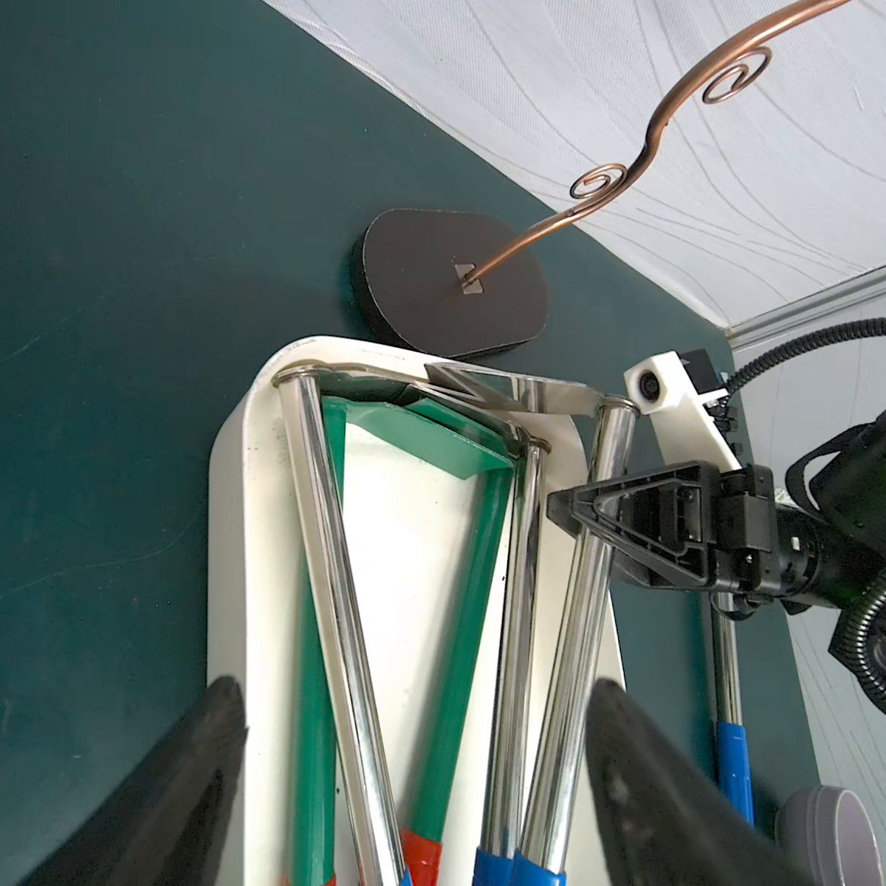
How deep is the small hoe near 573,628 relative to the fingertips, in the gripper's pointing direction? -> 12 cm.
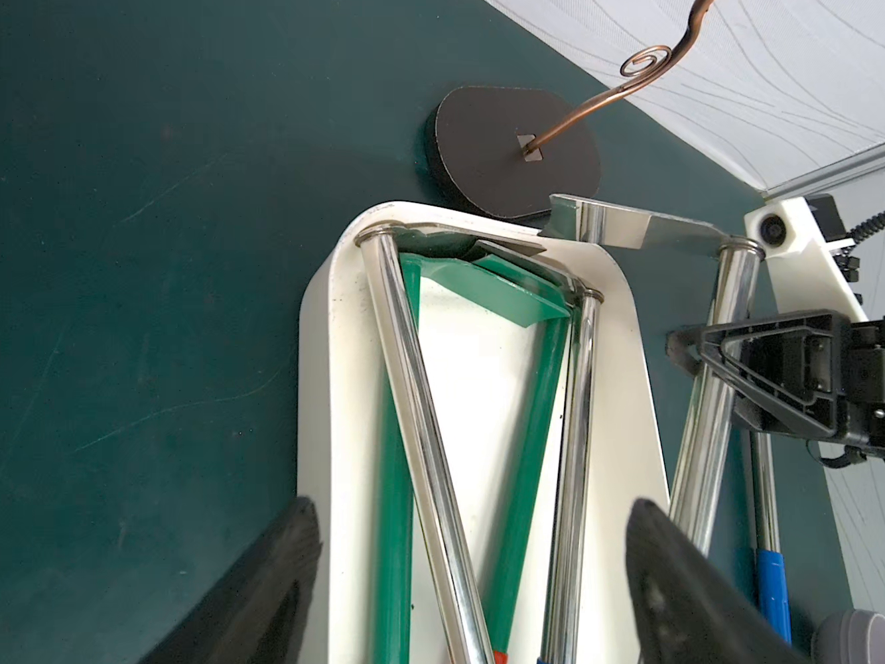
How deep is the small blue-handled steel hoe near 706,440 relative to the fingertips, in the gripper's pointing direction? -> 11 cm.
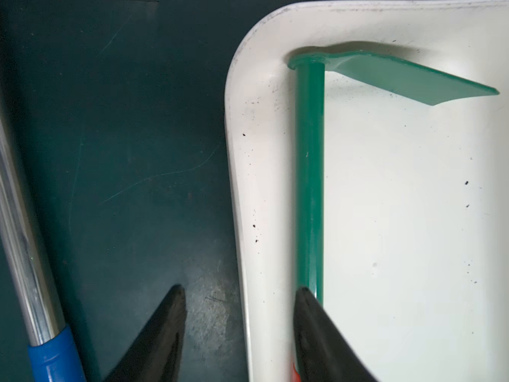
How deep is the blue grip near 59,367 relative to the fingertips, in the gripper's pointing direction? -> 3 cm.
